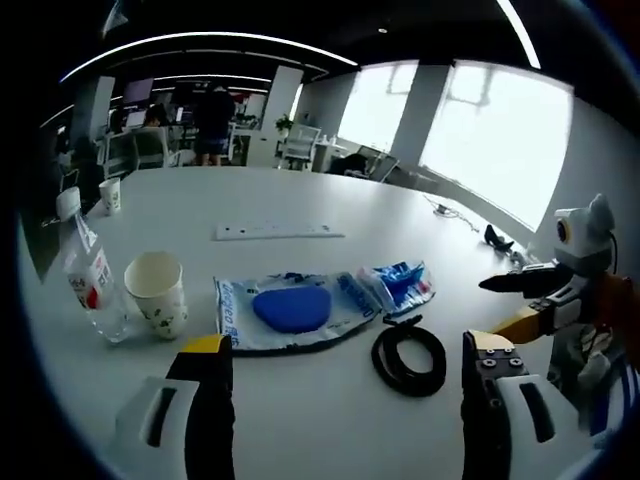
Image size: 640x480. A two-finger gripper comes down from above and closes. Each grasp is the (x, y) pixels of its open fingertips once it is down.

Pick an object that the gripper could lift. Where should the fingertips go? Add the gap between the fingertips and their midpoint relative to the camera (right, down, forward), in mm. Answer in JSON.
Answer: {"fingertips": [[395, 271], [413, 294]], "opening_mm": 64, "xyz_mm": [117, 66, 373]}

